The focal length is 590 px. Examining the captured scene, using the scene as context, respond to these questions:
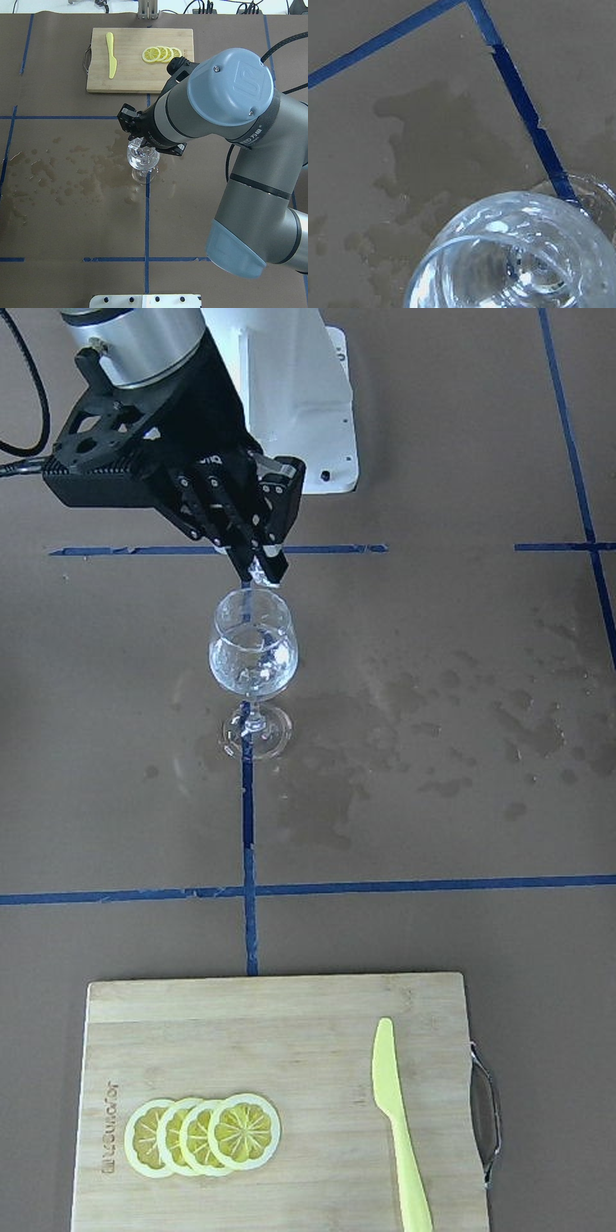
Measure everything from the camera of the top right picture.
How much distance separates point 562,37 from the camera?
383mm

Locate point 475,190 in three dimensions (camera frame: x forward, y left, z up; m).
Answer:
(0.404, -0.008, -0.024)

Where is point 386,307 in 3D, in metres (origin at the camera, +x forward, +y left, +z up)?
(0.427, 0.054, -0.110)

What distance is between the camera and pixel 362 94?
0.42 metres

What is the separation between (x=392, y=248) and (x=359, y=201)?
0.04 m

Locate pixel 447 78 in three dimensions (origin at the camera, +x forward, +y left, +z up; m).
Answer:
(0.406, 0.010, 0.052)

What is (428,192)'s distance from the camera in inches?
16.30

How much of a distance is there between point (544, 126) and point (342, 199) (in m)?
0.15

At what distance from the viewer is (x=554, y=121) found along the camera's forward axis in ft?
1.27

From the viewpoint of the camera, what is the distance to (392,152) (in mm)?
420

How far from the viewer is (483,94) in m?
0.40

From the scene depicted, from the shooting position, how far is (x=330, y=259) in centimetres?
43.9

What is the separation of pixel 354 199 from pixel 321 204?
2.8 cm

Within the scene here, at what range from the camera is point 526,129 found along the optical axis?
393 millimetres

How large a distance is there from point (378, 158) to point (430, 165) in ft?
0.13

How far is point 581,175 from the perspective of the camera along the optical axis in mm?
385
